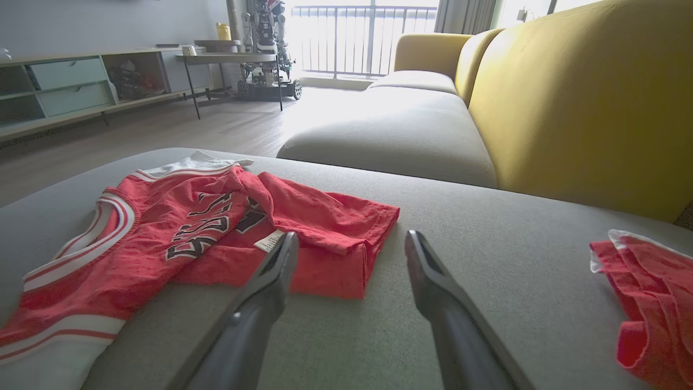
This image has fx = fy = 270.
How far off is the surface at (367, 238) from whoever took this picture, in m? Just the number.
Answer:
0.283
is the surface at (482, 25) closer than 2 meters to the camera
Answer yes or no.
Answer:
no
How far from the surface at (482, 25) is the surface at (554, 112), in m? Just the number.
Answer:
3.372
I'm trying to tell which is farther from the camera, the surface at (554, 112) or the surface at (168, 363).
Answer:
surface at (554, 112)
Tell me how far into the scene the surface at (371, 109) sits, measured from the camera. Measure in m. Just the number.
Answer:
0.981
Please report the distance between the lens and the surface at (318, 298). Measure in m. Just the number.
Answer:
0.233
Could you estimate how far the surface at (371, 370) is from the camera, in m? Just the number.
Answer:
0.187
